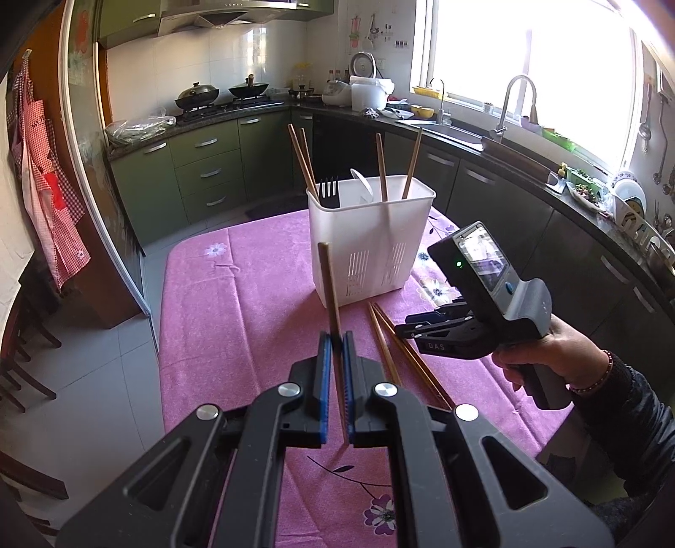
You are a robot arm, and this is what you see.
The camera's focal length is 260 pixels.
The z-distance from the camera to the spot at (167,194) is one hundred thirty-nine centimetres.
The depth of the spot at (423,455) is five centimetres.
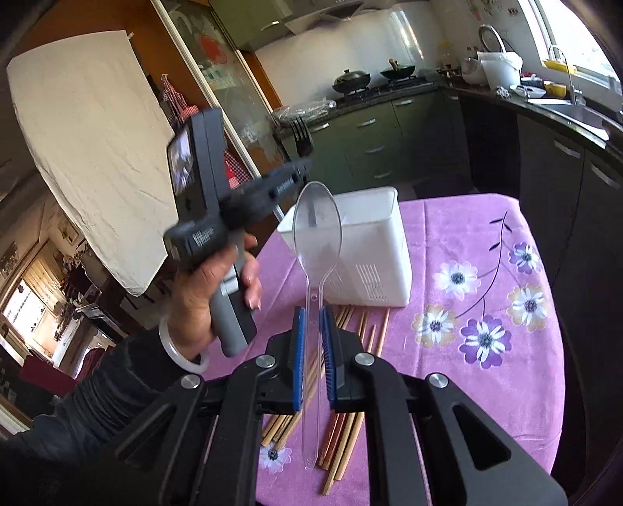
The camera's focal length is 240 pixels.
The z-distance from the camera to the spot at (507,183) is eighty-eight centimetres.
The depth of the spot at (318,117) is one hundred fifty-seven centimetres.
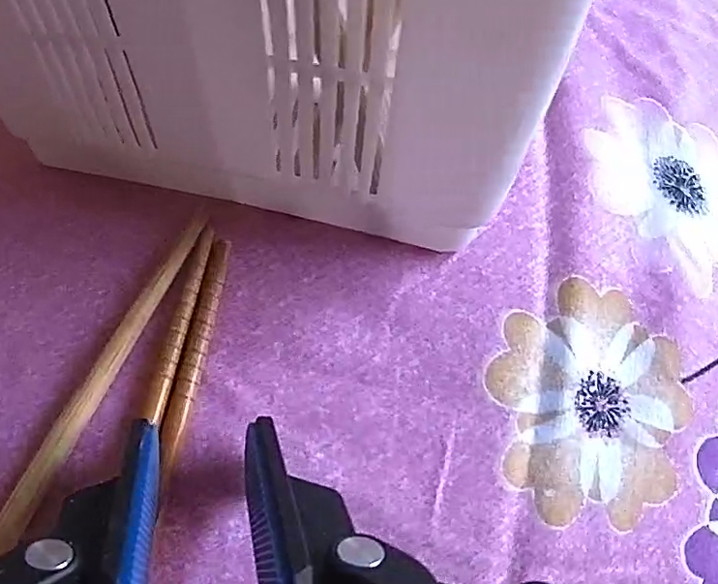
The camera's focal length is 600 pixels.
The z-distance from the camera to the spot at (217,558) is twelve centimetres.
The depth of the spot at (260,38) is ten centimetres.
